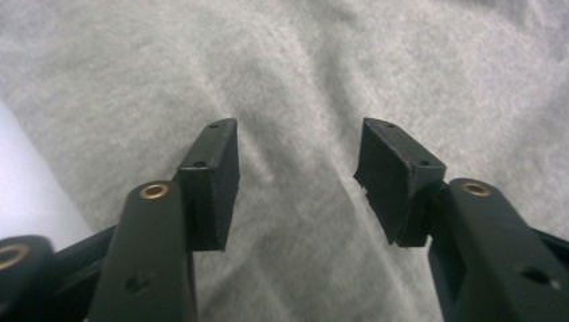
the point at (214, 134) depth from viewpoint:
94 mm.
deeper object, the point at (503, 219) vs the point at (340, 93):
The point at (340, 93).
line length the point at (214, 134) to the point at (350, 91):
81 mm.
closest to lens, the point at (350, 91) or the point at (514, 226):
The point at (514, 226).
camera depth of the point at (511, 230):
62 mm.
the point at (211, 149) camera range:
85 mm.
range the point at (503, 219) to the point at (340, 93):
95 mm.
